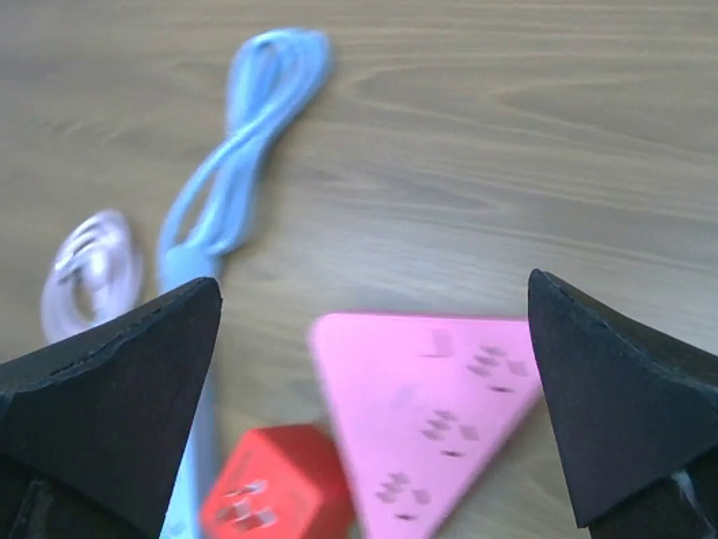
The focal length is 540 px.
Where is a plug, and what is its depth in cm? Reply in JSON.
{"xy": [277, 492], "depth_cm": 27.4}
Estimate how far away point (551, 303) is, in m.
0.125
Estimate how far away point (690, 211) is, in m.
0.288
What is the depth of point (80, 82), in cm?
52.5
